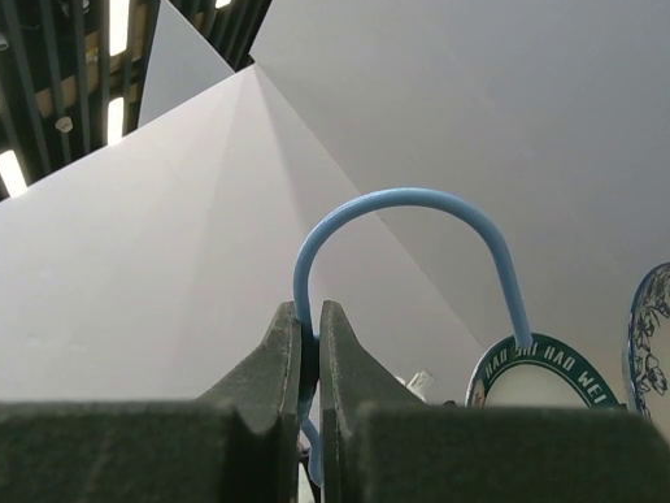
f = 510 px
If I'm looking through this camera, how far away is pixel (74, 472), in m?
Maybe 0.031 m.

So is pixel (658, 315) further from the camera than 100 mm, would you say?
yes

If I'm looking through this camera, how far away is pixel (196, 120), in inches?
Roughly 40.0 in from the viewpoint.

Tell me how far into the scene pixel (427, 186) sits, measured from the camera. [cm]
Roughly 95.5 cm from the viewpoint.

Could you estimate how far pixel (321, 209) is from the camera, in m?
About 1.058 m.

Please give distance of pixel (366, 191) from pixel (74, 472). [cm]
106.6 cm

